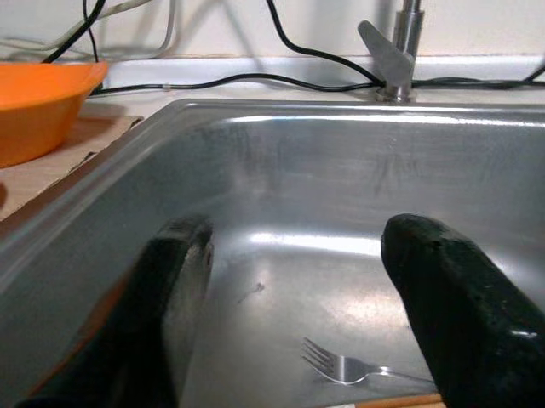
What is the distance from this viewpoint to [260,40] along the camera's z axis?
0.443m

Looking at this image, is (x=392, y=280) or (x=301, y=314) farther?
(x=301, y=314)

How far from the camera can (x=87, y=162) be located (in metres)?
0.284

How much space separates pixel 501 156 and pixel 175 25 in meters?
0.421

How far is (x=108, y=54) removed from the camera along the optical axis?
0.482 m

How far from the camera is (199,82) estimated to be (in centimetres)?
46.5

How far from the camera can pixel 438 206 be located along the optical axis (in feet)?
1.276

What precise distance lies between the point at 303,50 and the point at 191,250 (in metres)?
0.344

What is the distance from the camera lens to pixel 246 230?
0.424 m

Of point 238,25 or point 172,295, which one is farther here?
point 238,25

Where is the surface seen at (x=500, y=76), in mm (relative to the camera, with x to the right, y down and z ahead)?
(272, -147, 402)

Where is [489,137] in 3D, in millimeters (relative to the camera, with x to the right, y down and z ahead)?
(220, -63, 342)

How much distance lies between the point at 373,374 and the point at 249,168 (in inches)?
9.63

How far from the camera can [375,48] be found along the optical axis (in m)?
0.335

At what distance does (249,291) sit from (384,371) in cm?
16.0

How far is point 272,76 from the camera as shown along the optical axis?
44.1cm

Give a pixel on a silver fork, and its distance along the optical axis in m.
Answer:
[345,366], 0.315 m
